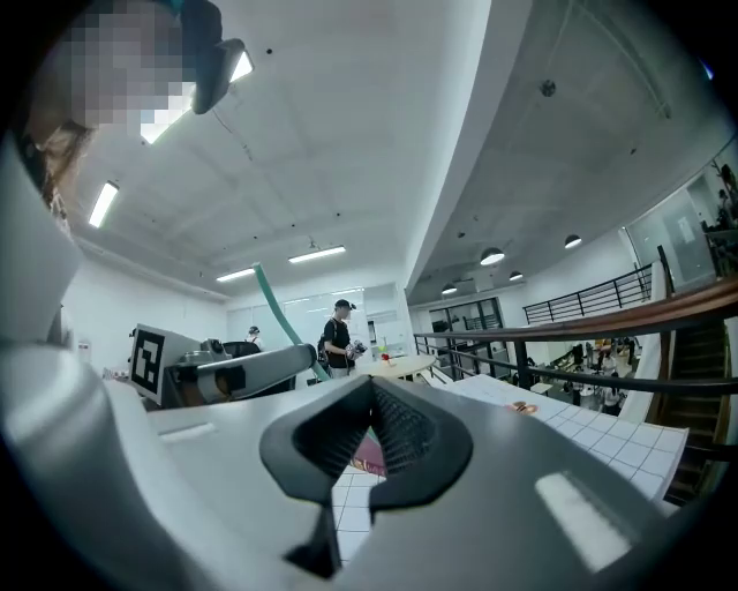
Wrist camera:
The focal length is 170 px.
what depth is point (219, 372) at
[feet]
The scene depth at point (219, 372) is 0.3 ft.
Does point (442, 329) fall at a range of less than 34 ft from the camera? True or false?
True
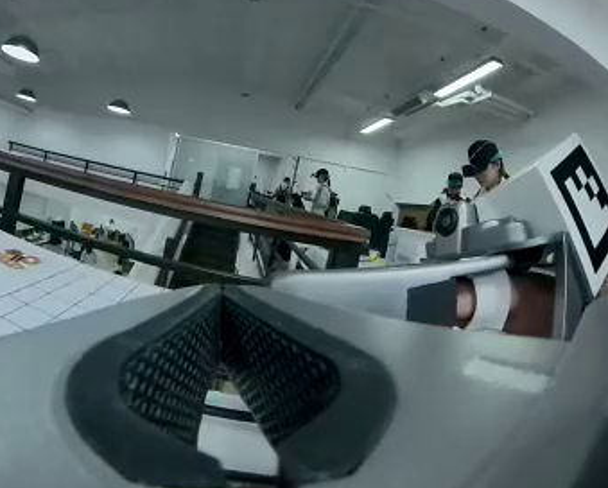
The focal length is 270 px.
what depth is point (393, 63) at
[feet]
The scene depth at point (393, 63) is 11.7 ft.
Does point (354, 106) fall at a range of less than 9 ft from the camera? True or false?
False
